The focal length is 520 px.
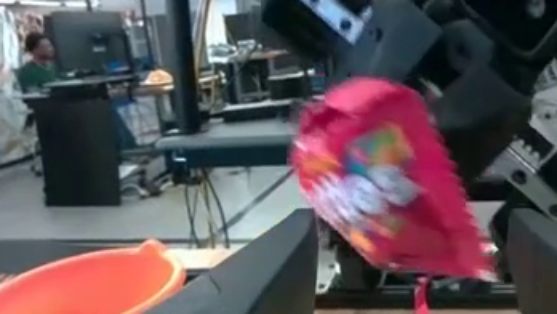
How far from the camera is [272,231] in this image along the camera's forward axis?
0.310 ft

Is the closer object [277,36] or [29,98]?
[277,36]

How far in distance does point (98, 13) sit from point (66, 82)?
0.675 m

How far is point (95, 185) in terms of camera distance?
4374mm

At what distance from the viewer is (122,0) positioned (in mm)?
5418

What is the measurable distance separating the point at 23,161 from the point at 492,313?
567.6cm

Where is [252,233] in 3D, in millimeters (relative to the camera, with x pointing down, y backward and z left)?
(477, -3373, 152)

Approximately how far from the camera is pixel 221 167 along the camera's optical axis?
1.056 m

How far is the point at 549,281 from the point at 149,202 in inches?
169.44

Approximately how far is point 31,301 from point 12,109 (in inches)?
216.48

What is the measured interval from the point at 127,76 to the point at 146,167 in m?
0.805

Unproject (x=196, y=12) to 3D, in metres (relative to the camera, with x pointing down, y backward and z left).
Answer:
(-0.305, -1.121, 0.168)

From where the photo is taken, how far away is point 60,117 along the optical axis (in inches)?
170.11

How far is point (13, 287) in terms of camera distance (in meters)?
0.503

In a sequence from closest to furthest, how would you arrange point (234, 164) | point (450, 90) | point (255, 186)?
point (450, 90) → point (234, 164) → point (255, 186)

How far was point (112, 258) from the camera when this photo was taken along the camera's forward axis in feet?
1.772

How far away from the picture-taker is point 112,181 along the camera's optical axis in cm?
433.1

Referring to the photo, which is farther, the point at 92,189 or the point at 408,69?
the point at 92,189

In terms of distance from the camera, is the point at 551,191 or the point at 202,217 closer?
the point at 551,191

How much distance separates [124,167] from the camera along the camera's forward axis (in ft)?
15.418

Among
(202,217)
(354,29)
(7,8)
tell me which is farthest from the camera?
(7,8)

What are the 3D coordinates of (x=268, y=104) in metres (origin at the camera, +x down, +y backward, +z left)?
(-0.121, -1.219, 0.020)

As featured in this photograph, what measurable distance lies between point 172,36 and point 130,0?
4.674 m
